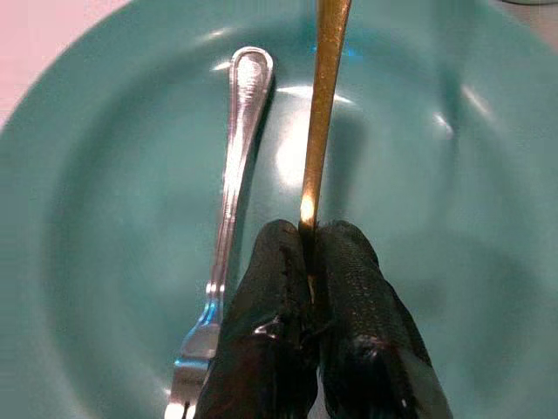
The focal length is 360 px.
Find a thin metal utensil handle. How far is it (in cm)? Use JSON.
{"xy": [250, 72], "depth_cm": 14.1}
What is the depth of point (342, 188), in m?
0.132
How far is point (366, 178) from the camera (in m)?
0.131
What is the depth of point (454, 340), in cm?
11.5
